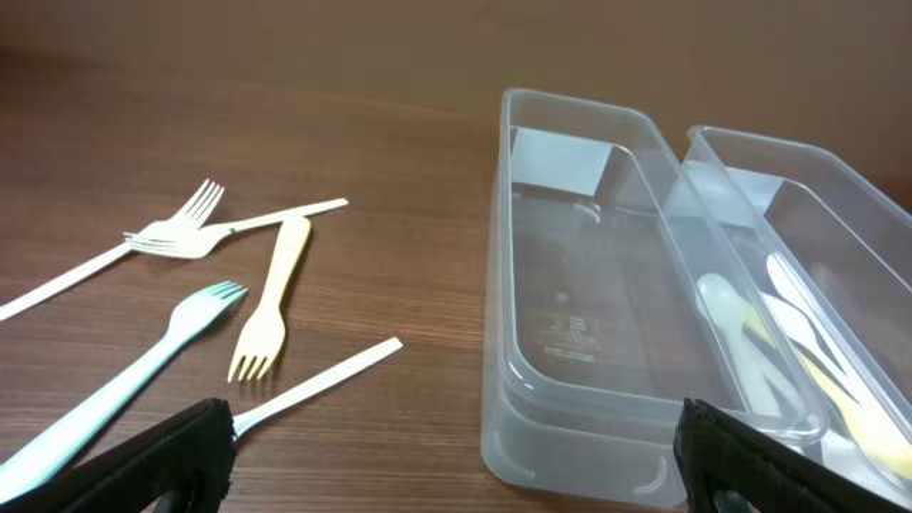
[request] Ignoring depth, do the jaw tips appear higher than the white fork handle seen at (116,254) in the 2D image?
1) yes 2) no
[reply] 2
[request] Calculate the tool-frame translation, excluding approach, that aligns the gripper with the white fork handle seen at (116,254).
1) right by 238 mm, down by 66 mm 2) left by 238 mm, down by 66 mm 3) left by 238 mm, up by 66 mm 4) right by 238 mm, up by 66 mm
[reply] 2
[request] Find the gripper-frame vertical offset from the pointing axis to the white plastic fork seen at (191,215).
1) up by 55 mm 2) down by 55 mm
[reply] 2
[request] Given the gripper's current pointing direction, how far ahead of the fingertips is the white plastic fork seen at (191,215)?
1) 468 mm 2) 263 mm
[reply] 2
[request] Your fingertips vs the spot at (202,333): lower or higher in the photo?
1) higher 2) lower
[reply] 2
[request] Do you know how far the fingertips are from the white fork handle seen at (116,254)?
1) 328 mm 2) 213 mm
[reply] 1
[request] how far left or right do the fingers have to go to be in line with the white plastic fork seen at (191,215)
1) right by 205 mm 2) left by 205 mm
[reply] 2
